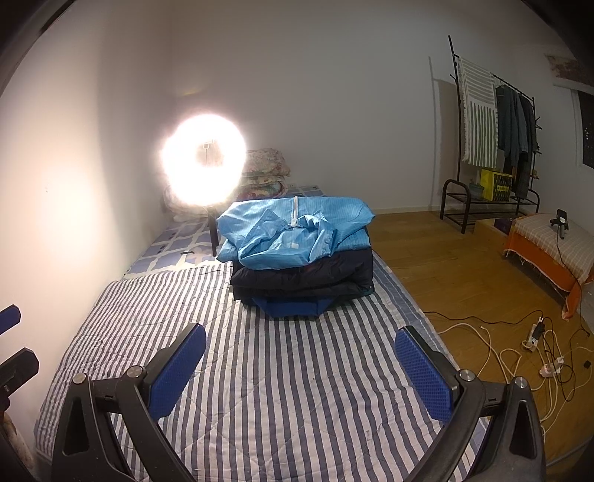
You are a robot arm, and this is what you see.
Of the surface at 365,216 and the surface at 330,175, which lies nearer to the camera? The surface at 365,216
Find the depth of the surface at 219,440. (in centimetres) 26 cm
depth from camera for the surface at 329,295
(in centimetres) 45 cm
